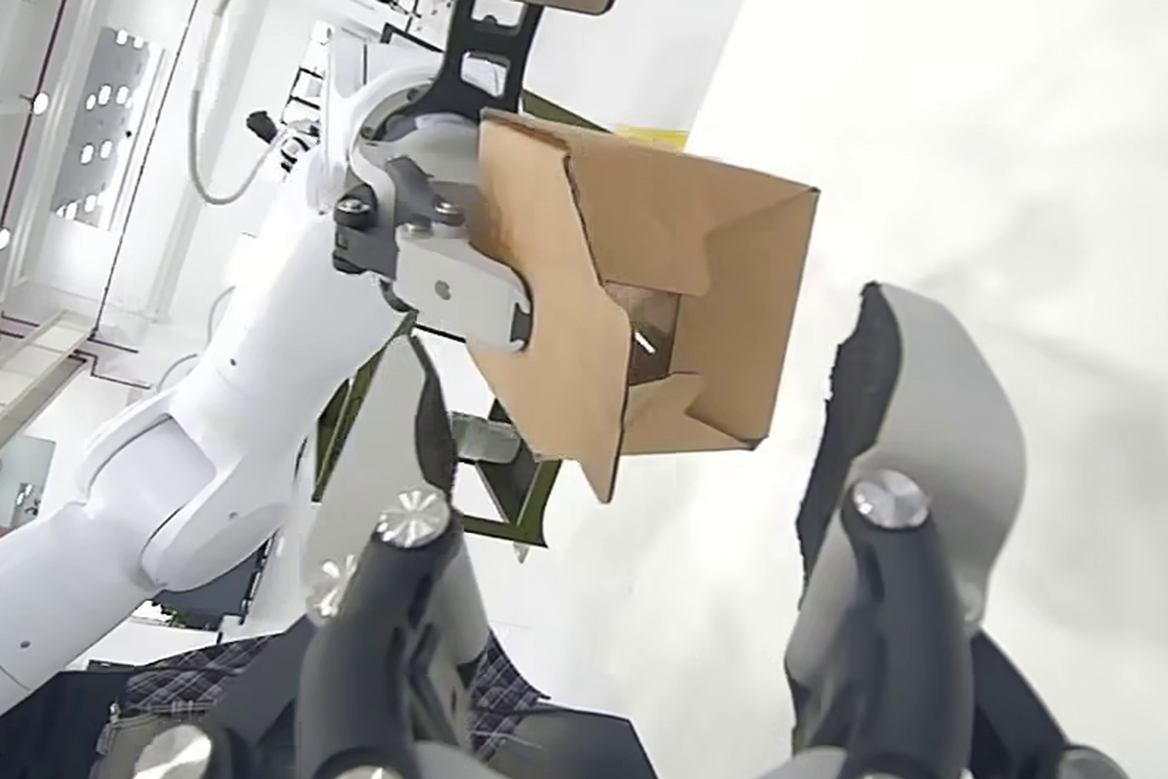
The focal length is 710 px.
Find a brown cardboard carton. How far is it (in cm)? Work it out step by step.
Position in the image: (659, 268)
Edges: (585, 470), (653, 146)
Span in the image = √((653 - 585)² + (470 - 146)²) = 331 px
Real span ≈ 8.1 cm
Distance from the camera = focal length × real span / span in the image = 710 × 8.1 / 331 = 17.4 cm
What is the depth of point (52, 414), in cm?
561.7
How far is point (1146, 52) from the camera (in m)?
0.306
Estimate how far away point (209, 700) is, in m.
0.681
